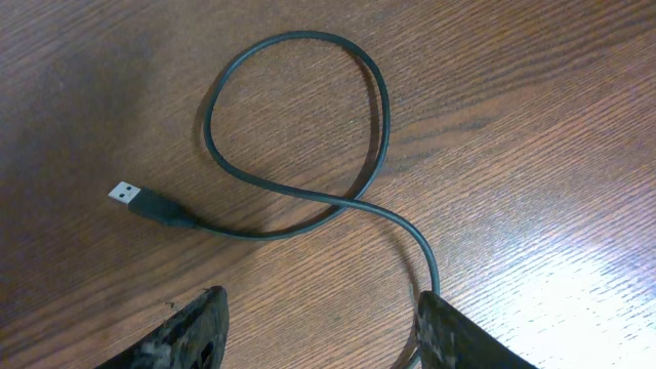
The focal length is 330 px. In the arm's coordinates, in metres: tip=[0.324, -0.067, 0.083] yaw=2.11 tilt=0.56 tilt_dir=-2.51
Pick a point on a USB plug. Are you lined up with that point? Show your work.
USB plug: pixel (149, 204)
Where the gripper would land: (335, 267)
Gap right in the image: about -0.106 m
Gap up in the image: about 0.034 m
Image right, in the arm's axes = (cos(yaw), sin(yaw)) = (cos(2.11), sin(2.11)) = (-0.513, 0.858)
Image up, in the arm's axes = (-sin(yaw), cos(yaw)) = (-0.858, -0.513)
Move = gap right * image right + gap up * image up = -0.106 * (-0.513, 0.858) + 0.034 * (-0.858, -0.513) = (0.025, -0.108) m
New position = tip + move = (0.324, -0.067) + (0.025, -0.108) = (0.349, -0.175) m
Distance to move = sqrt(0.025^2 + (-0.108)^2) = 0.111 m
Lined up (within 0.02 m)? 0.111 >= 0.02, so no
